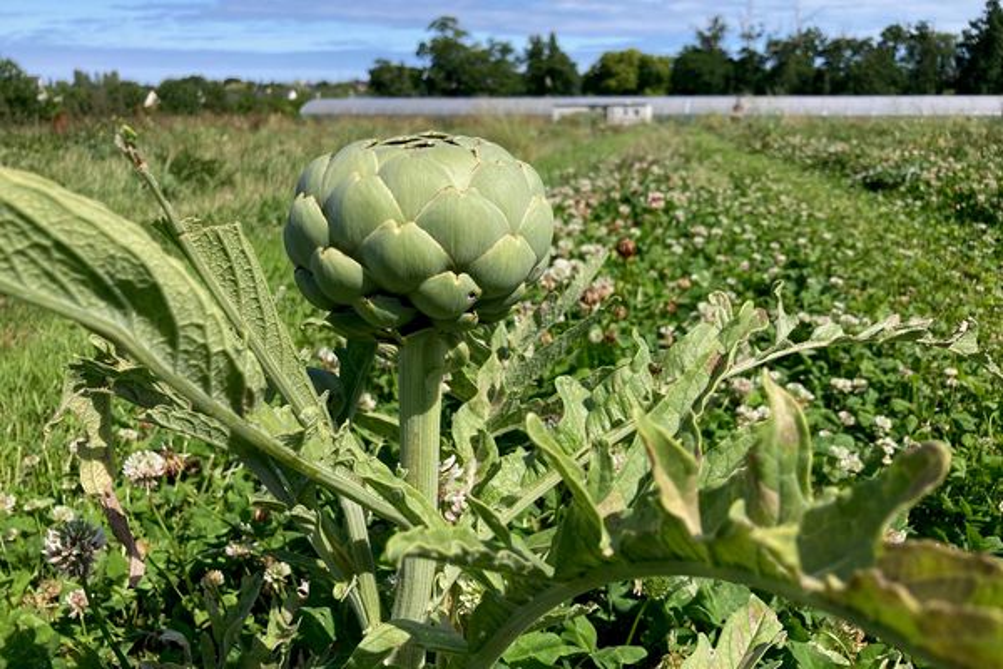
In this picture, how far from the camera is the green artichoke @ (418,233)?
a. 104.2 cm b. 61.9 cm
b. 61.9 cm
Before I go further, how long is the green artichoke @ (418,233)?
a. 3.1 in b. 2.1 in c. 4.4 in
c. 4.4 in
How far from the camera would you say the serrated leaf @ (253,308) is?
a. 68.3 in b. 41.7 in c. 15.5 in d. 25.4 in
d. 25.4 in
